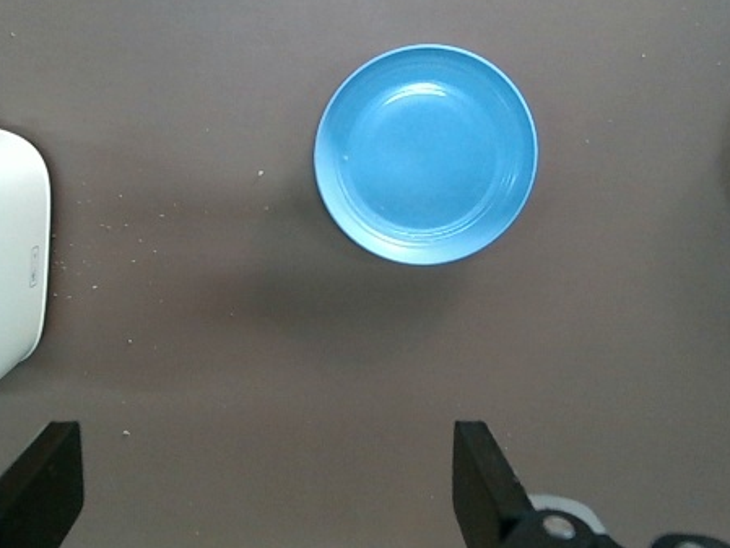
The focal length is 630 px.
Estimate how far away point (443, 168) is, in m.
0.583
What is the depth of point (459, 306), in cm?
61.4
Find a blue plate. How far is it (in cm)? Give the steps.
Location: (425, 142)
Edge pixels: (347, 233), (505, 76)
Span in pixels = √((505 - 347)² + (233 - 76)²) = 223 px
Physical span ≈ 19.8 cm
Distance = focal length × physical span / span in pixels = 630 × 19.8 / 223 = 55.9 cm
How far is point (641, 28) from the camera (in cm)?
56.5
